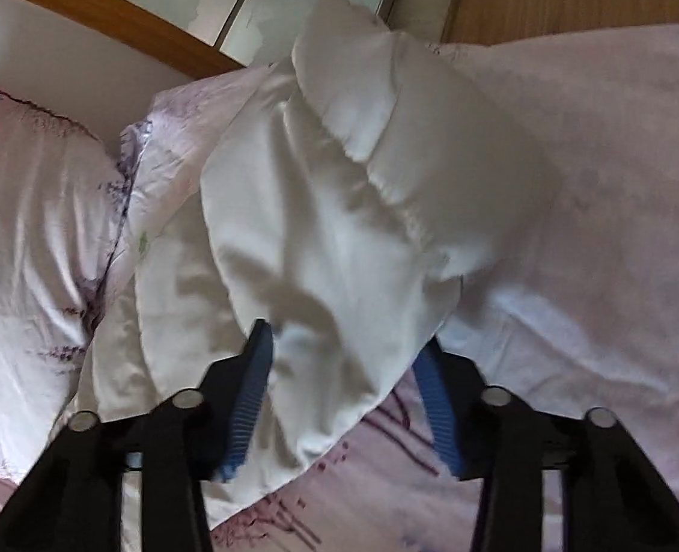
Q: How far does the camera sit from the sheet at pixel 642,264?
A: About 8.4 cm.
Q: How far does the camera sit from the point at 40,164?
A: About 27.8 cm.
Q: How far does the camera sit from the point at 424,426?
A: About 12.3 cm.
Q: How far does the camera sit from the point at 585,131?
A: About 9.7 cm.
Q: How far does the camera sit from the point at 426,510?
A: About 11.8 cm.
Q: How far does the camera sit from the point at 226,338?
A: About 16.1 cm.
